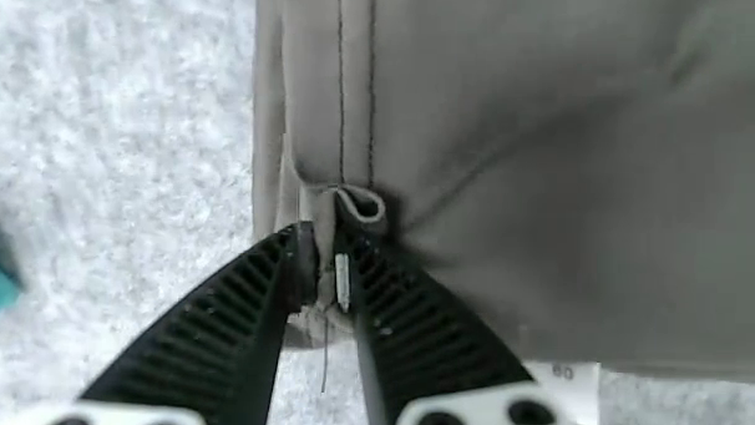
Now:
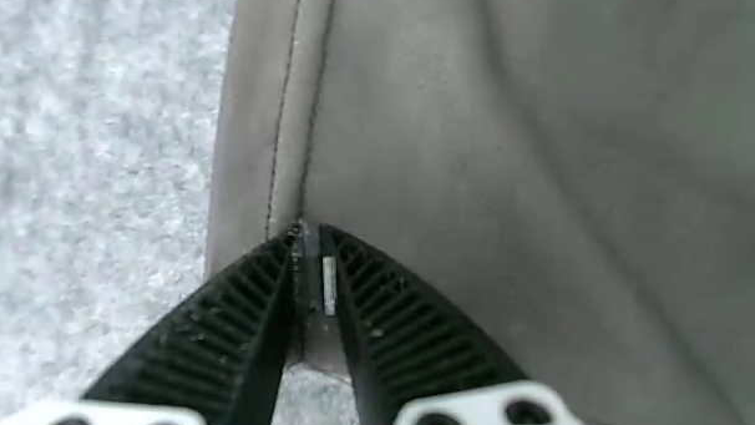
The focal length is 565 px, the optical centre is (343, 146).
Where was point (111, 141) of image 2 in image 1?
[129, 157]
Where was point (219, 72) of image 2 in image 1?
[205, 81]
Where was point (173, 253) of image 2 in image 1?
[210, 239]
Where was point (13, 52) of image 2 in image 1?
[22, 98]
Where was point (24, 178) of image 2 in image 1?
[67, 199]
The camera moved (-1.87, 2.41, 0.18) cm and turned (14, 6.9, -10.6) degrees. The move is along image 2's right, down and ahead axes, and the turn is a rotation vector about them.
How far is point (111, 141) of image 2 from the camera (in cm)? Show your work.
Same point in image 1: (129, 157)
Lens distortion: small
Corrected for the turn = (129, 157) rotated by (-14, -6.9, 10.6) degrees = (28, 252)
Shift in y = 252 − 141 = 111 px
Pixels from centre = 252 − 146 = 106 px
Depth = (focal length × move down − pixels from centre × move ahead) / shift = (565 × 2.41 − 106 × 0.18) / 111 = (1361.65 − 19.08) / 111 = 1342.57 / 111 = 12.1 cm
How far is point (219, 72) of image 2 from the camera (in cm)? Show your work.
Same point in image 1: (205, 81)
Lens distortion: small
Corrected for the turn = (205, 81) rotated by (-14, -6.9, 10.6) degrees = (133, 188)
Shift in y = 188 − 72 = 116 px
Pixels from centre = 188 − 146 = 42 px
Depth = (focal length × move down − pixels from centre × move ahead) / shift = (565 × 2.41 − 42 × 0.18) / 116 = (1361.65 − 7.56) / 116 = 1354.09 / 116 = 11.7 cm
